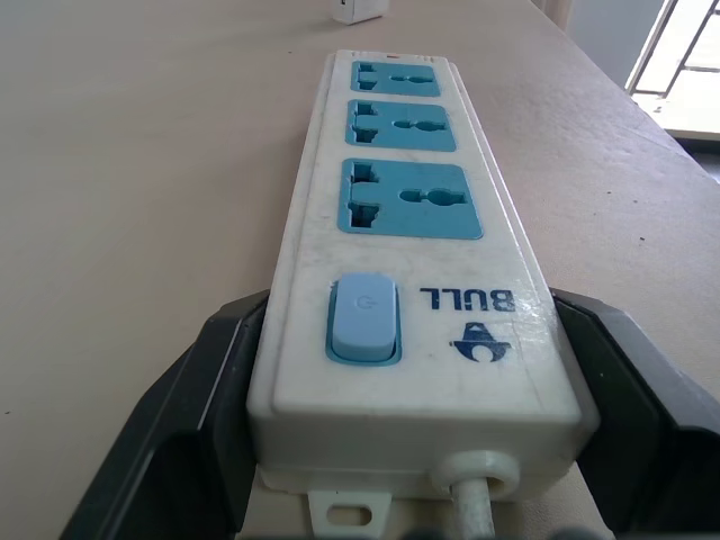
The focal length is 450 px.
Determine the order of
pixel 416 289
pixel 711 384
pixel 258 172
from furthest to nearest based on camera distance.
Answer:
pixel 258 172, pixel 711 384, pixel 416 289

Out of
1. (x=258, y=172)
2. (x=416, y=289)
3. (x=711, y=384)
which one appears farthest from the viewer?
(x=258, y=172)

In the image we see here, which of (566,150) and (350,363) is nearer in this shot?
(350,363)

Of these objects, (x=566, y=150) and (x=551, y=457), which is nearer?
(x=551, y=457)

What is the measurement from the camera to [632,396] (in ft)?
0.209

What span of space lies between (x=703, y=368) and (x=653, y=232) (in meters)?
0.060

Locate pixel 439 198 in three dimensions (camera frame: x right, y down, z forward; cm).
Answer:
(2.0, -1.9, 11.4)

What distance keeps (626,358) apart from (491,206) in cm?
5.1

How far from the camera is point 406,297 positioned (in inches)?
3.30

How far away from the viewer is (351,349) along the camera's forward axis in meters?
0.072

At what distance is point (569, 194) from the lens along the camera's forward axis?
0.558 ft

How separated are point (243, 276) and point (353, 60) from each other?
4.31 inches

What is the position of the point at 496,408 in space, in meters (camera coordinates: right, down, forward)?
(0.021, 0.021, 0.068)

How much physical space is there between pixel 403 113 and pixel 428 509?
0.379 ft

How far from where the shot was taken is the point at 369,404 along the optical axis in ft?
0.223

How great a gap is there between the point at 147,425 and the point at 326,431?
0.085 ft

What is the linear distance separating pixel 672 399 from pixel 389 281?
0.046 meters

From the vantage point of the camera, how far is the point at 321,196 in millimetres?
110

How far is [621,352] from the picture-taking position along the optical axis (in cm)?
6.8

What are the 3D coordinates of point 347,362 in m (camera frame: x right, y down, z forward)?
(-0.002, 0.015, 0.073)

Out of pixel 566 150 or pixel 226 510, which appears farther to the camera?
pixel 566 150

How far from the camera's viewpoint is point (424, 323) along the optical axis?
79mm

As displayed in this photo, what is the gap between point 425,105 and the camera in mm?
152
